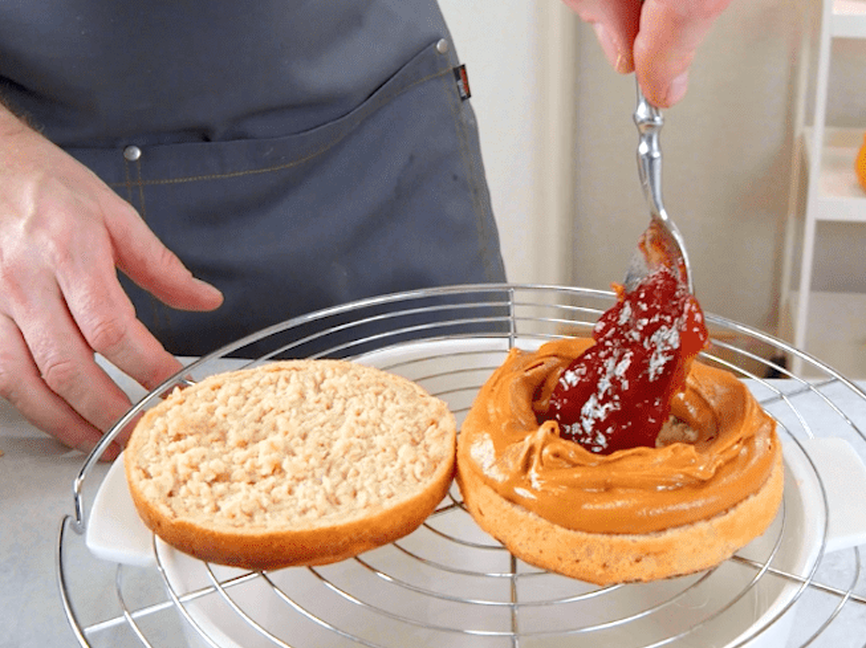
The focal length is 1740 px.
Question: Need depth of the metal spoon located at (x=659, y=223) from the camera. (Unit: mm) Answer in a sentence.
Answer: Along the camera's viewing axis, the metal spoon located at (x=659, y=223) is 742 mm out.

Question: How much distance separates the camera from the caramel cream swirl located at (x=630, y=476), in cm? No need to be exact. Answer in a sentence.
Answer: The caramel cream swirl located at (x=630, y=476) has a depth from the camera of 65 cm.

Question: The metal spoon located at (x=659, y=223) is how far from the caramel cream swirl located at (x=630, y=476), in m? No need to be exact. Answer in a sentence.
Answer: The actual distance between the caramel cream swirl located at (x=630, y=476) and the metal spoon located at (x=659, y=223) is close to 0.14 m.

